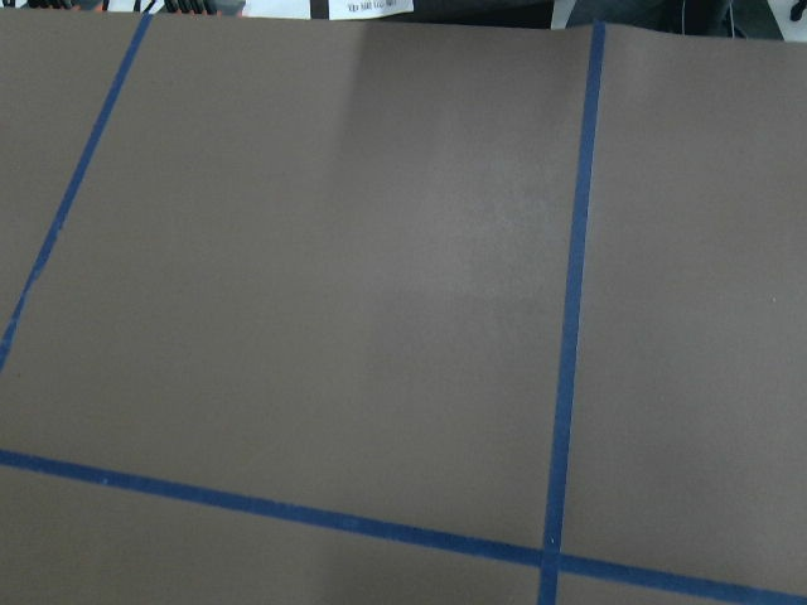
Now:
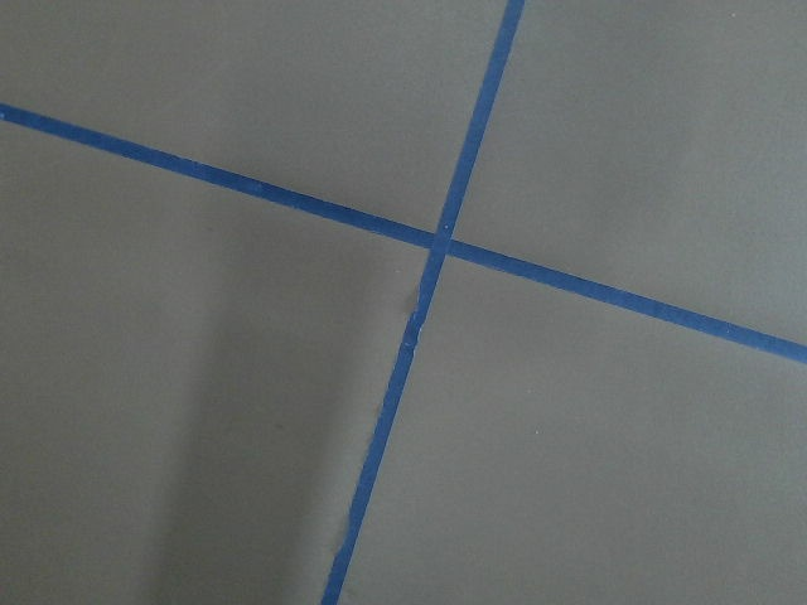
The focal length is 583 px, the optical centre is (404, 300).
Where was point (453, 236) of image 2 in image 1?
[561, 550]
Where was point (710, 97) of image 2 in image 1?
[778, 375]
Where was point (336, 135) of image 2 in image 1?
[426, 459]
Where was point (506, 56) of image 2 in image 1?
[573, 364]
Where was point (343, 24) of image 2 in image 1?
[419, 356]
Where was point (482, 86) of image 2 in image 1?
[557, 394]
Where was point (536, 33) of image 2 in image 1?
[596, 340]
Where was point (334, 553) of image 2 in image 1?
out of view
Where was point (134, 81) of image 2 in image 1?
[231, 432]
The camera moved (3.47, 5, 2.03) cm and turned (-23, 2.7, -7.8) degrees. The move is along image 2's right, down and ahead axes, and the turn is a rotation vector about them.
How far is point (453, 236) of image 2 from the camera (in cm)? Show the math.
Match in image 1: (561, 550)
Lens distortion: small
Corrected for the turn = (561, 550) rotated by (23, -2.7, 7.8) degrees = (503, 317)
Shift in y = 317 − 236 = 81 px
Pixels from centre = 317 − 300 = 17 px
Depth = (focal length × move down − pixels from centre × move ahead) ÷ shift = (583 × 5 − 17 × 2.03) ÷ 81 = (2915 − 34.51) ÷ 81 = 2880.49 ÷ 81 = 35.6 cm
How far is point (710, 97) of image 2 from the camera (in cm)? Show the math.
Match in image 1: (778, 375)
Lens distortion: small
Corrected for the turn = (778, 375) rotated by (23, -2.7, 7.8) degrees = (747, 187)
Shift in y = 187 − 97 = 90 px
Pixels from centre = 187 − 300 = -113 px
Depth = (focal length × move down − pixels from centre × move ahead) ÷ shift = (583 × 5 − (-113) × 2.03) ÷ 90 = (2915 − (-229.39)) ÷ 90 = 3144.39 ÷ 90 = 34.9 cm
